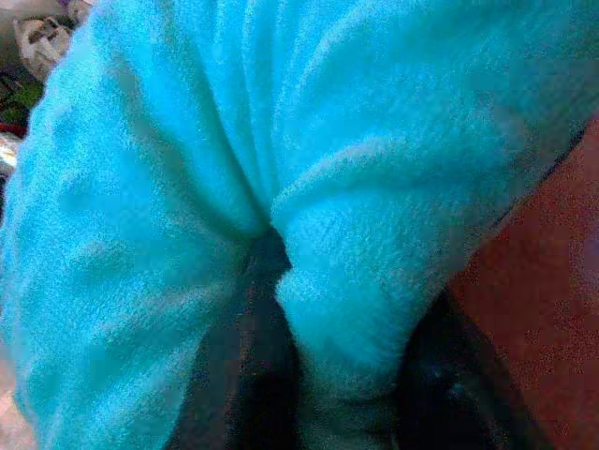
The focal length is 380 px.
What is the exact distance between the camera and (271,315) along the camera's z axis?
0.06 m

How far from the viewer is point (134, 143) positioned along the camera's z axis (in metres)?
0.09

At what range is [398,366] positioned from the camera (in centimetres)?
6.3

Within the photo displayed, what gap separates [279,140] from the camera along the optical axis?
77 mm

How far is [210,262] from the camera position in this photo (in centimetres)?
8.8

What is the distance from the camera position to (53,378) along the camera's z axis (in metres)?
0.09

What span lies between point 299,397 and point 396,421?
0.02m

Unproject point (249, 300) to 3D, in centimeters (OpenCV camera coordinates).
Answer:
(-0.9, 1.4, 6.8)

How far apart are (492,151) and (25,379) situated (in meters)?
0.11

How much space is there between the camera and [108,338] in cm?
7.7

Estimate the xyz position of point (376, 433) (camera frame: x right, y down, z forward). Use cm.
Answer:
(1.4, 3.8, 6.9)

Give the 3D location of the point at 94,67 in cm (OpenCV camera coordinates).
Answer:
(-4.9, -3.7, 9.2)

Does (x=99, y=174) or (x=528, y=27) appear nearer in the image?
(x=528, y=27)

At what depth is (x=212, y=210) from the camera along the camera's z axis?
91 millimetres

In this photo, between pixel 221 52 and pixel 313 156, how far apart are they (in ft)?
0.12

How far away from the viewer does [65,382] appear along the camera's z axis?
8.3cm

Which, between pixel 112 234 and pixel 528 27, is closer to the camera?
pixel 528 27

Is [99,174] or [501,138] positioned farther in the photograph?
[99,174]

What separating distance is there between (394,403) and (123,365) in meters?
0.05

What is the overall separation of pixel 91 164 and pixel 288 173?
0.05 metres

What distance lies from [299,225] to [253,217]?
0.092 ft
